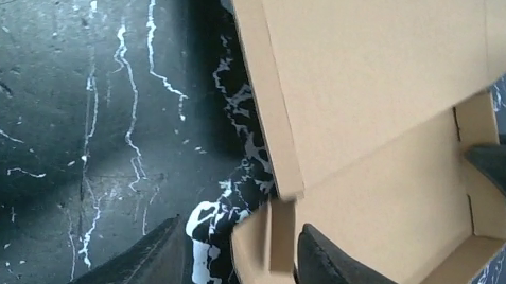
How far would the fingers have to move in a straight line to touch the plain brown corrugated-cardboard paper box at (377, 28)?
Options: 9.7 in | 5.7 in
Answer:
5.7 in
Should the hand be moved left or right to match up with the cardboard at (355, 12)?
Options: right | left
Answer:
right
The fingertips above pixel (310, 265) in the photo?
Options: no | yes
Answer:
yes
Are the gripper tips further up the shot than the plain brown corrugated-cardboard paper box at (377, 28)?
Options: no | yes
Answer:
no
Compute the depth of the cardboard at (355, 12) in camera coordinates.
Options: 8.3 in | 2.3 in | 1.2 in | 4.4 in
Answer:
8.3 in
